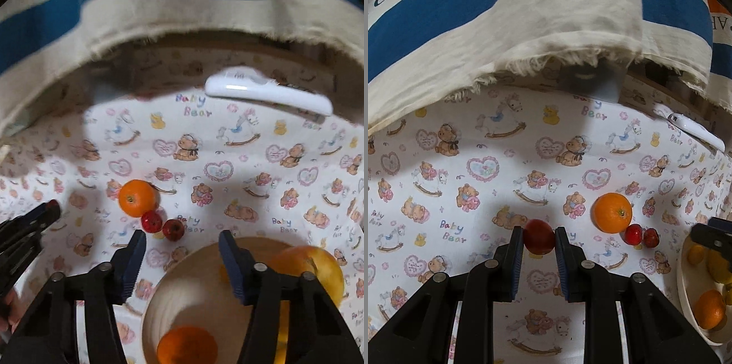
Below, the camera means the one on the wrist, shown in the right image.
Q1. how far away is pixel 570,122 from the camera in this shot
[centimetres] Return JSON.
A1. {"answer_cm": 15.6}

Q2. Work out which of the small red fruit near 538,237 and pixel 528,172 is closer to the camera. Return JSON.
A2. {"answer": "small red fruit near 538,237"}

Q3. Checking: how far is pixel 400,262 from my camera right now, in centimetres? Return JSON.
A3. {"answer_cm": 11.4}

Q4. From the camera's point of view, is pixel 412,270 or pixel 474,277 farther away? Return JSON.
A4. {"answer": "pixel 412,270"}

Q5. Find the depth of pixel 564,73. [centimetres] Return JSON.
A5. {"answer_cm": 16.3}

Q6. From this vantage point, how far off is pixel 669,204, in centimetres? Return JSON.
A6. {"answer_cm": 25.3}

